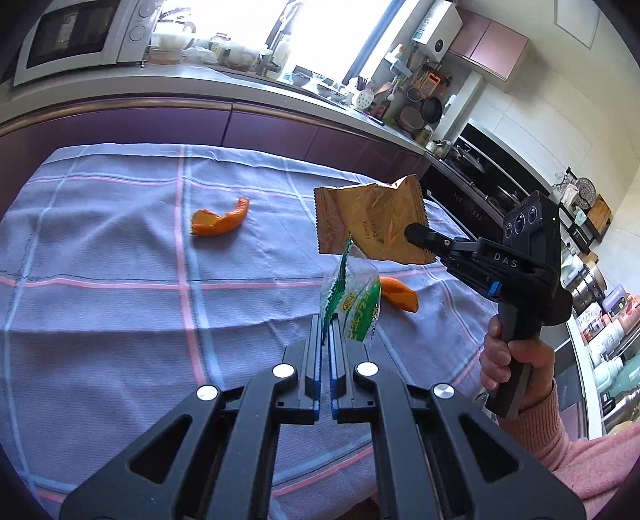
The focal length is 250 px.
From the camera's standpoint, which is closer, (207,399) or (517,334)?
(207,399)

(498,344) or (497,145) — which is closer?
(498,344)

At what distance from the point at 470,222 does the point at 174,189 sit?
168.6 cm

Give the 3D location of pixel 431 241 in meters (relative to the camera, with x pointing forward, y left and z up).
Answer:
(0.202, -0.096, 0.016)

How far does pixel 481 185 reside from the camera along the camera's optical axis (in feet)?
4.769

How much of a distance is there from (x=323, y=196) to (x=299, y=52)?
1.268m

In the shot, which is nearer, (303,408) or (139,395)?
(303,408)

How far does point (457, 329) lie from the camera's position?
290 millimetres

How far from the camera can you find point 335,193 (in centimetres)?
21.8

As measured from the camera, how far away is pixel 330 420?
14.4 cm

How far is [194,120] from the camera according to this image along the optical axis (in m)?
0.468

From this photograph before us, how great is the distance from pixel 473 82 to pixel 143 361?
8.124ft

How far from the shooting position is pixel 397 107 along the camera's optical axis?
171.4cm

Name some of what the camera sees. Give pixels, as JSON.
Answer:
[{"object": "checked tablecloth", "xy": [100, 280]}]

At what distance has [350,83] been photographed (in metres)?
1.408

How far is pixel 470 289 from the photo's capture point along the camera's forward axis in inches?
15.40

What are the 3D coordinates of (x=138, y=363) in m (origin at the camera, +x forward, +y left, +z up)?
(0.110, 0.114, -0.064)

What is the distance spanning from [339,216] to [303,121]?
634 millimetres
